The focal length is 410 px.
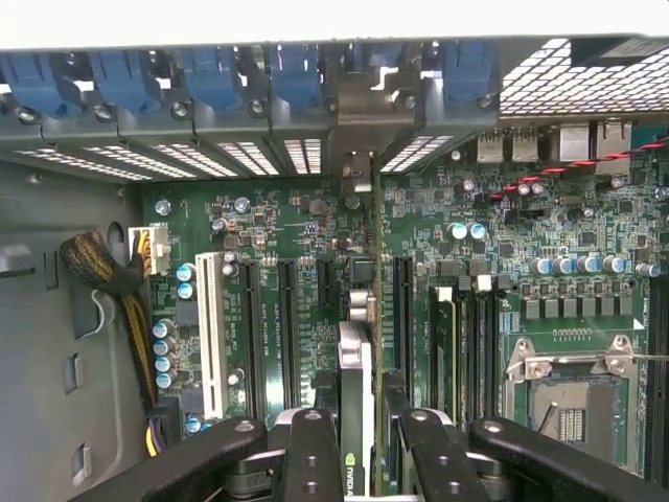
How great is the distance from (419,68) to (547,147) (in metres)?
0.129

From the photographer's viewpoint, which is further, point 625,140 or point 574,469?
point 625,140

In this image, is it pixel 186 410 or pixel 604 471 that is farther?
pixel 186 410

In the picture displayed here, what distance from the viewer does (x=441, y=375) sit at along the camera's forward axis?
0.728 ft

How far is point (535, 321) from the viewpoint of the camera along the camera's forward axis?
0.229 metres

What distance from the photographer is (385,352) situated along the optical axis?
0.227m

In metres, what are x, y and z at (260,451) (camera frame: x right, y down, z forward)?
(-0.017, 0.046, 0.096)

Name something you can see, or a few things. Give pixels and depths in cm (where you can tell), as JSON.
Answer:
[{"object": "gpu", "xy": [355, 378]}, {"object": "motherboard", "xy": [523, 231], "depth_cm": 22.5}]

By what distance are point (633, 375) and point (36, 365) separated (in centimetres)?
29.1

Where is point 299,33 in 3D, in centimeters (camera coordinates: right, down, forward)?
(-0.6, -3.7, 6.9)

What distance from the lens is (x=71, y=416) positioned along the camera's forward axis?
0.164 meters

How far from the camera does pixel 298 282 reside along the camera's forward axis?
0.225 m

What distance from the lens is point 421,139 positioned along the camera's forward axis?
13.1cm

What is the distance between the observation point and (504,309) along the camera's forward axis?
0.228 meters

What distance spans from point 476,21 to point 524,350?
7.98 inches

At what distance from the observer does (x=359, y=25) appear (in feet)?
0.227

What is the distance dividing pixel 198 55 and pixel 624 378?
267mm

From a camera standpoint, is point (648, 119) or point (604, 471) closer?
point (604, 471)
